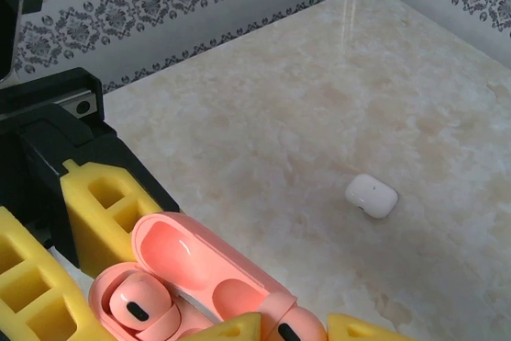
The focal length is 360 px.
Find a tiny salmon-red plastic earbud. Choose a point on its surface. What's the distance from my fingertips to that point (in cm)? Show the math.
Where the fingertips would meet: at (296, 331), depth ~ 9.3 cm
Tiny salmon-red plastic earbud: at (141, 305), depth ~ 9.9 cm
Forward = object depth - fingertip depth = 9.9 - 9.3 = 0.6 cm
Right of the fingertips ~ -4.3 cm
Down from the fingertips ~ -0.5 cm
Distance = sqrt(forward**2 + right**2 + down**2) = sqrt(0.6**2 + (-4.3)**2 + (-0.5)**2) = 4.4 cm
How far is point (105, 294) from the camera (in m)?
0.106
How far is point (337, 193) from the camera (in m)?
0.462
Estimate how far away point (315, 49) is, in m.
0.621
